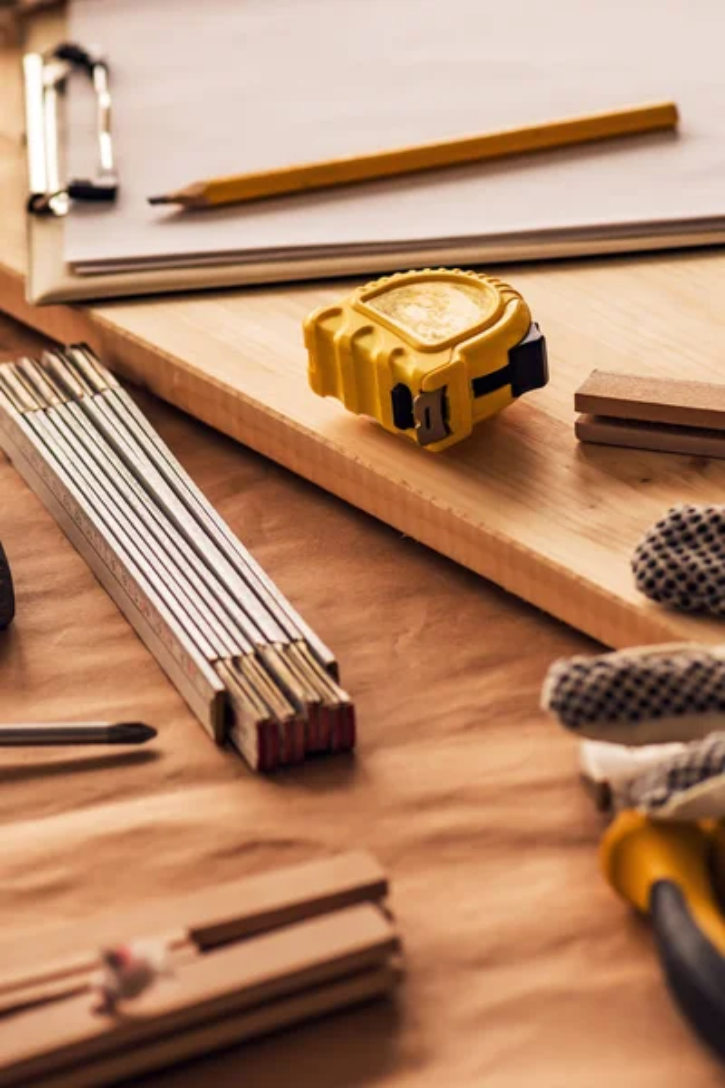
[INFO] the yellow pencil real-world length (millimetres): 180
[INFO] farther from camera (the metal clip on clipboard vs the yellow tape measure): metal clip on clipboard
[INFO] the yellow tape measure span across (millimetres): 66
[INFO] the yellow pencil breadth (millimetres): 7
[INFO] the yellow pencil depth estimate (millimetres): 773
